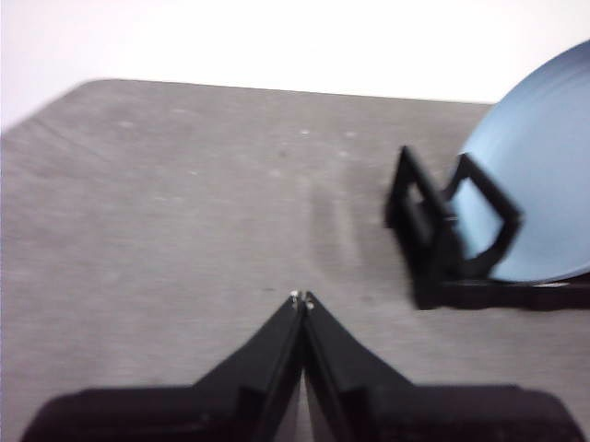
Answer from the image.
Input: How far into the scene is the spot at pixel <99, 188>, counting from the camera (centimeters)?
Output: 40.8
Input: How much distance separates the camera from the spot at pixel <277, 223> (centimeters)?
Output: 38.6
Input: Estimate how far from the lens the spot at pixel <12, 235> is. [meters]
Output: 0.337
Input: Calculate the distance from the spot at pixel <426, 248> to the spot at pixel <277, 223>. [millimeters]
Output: 141
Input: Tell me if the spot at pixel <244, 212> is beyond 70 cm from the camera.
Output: no
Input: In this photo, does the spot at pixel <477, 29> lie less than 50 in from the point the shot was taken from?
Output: yes
